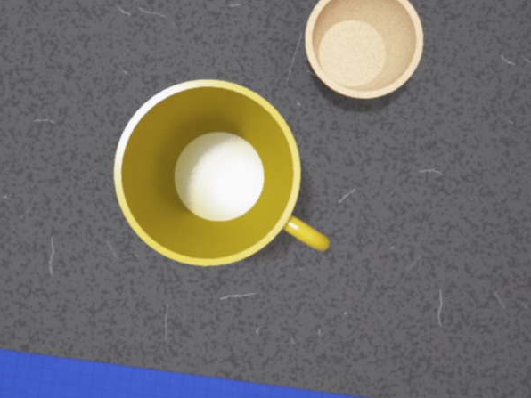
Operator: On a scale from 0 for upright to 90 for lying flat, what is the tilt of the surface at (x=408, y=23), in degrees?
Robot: 13°
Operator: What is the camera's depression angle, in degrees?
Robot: 85°
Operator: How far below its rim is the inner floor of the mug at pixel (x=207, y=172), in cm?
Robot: 11.3 cm
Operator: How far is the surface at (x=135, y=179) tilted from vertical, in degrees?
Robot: 4°
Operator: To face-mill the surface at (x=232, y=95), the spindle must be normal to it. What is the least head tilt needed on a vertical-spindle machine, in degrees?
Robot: 86°
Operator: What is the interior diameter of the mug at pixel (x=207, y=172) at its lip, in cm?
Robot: 9.1 cm
